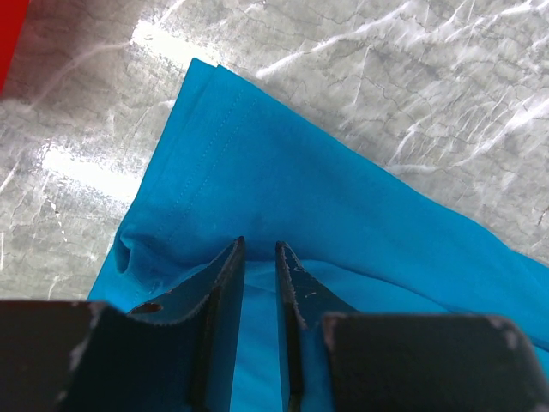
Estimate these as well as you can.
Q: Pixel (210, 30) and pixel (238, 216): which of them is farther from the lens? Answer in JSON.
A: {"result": "pixel (238, 216)"}
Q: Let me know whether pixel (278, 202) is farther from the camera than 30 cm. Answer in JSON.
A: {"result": false}
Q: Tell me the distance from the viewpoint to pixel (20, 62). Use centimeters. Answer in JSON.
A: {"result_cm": 14.1}
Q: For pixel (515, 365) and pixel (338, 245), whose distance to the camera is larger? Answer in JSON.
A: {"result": "pixel (338, 245)"}
